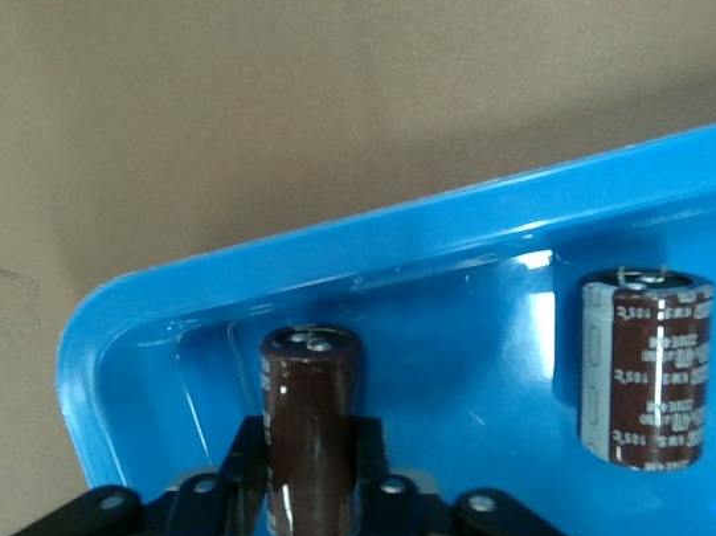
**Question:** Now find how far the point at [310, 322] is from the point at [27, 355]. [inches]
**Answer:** around 4.3 inches

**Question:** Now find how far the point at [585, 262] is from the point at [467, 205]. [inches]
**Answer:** around 2.0 inches

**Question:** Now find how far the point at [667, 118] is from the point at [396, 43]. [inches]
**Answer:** around 3.0 inches

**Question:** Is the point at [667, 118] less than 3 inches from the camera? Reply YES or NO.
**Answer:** NO

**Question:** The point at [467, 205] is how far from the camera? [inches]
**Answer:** around 4.7 inches

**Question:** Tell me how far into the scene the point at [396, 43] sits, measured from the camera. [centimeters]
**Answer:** around 14.6 centimeters

